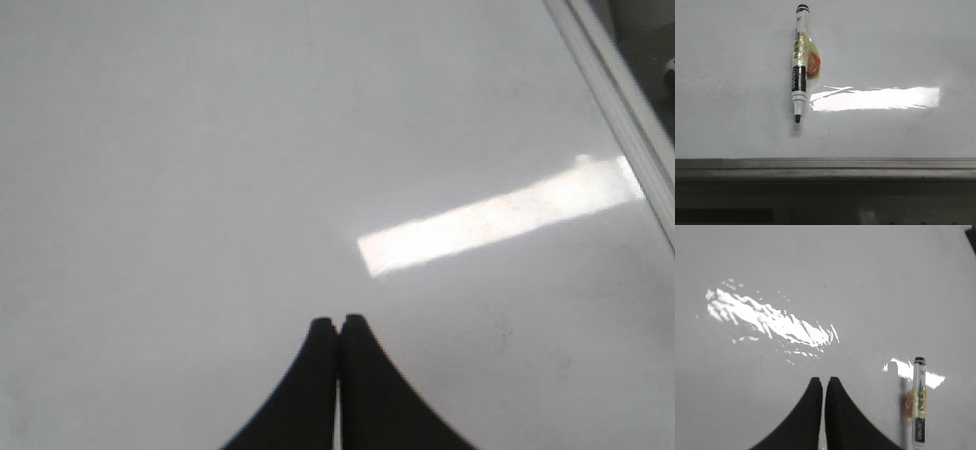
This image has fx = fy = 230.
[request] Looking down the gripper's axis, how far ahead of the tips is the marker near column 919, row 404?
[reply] Estimated 5.8 in.
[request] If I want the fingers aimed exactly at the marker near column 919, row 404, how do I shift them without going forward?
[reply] 4.8 in right and 5.0 in down should do it.
